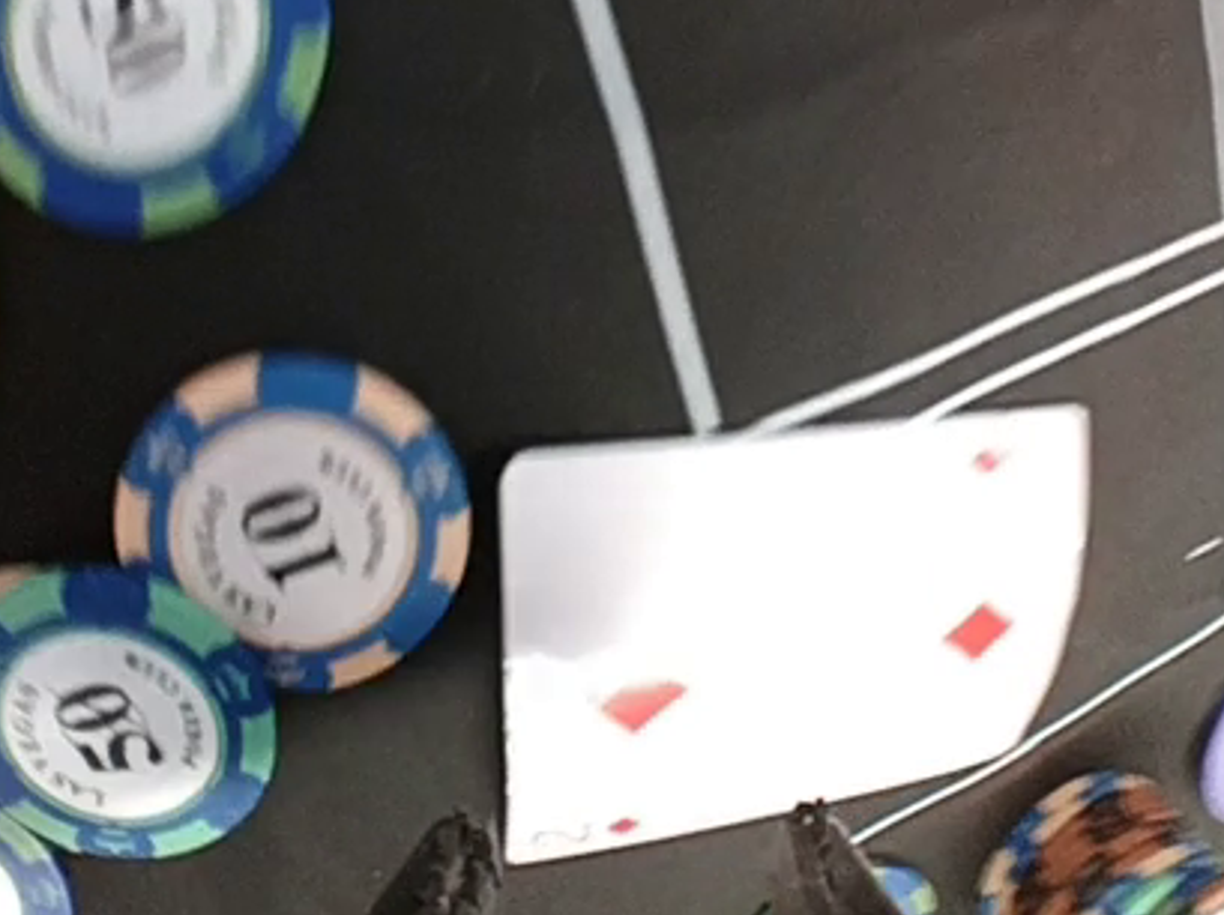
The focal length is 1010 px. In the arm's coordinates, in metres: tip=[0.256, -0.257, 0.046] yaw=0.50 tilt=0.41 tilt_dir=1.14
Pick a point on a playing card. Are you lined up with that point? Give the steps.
Playing card: pixel (761, 623)
Spot straight below the gripper: (562, 720)
Offset right in the image: about 0.027 m
Offset up in the image: about 0.009 m
Image right, in the arm's axes = (cos(yaw), sin(yaw)) = (cos(0.50), sin(0.50)) = (0.878, 0.479)
Image up, in the arm's axes = (-sin(yaw), cos(yaw)) = (-0.479, 0.878)
Move = offset right * image right + offset up * image up = 0.027 * (0.878, 0.479) + 0.009 * (-0.479, 0.878) = (0.019, 0.021) m
Goal = tip + move = (0.256, -0.257) + (0.019, 0.021) = (0.275, -0.236) m
Distance to move = sqrt(0.019^2 + 0.021^2) = 0.028 m
Lined up (within 0.02 m)? 0.028 >= 0.02, so no
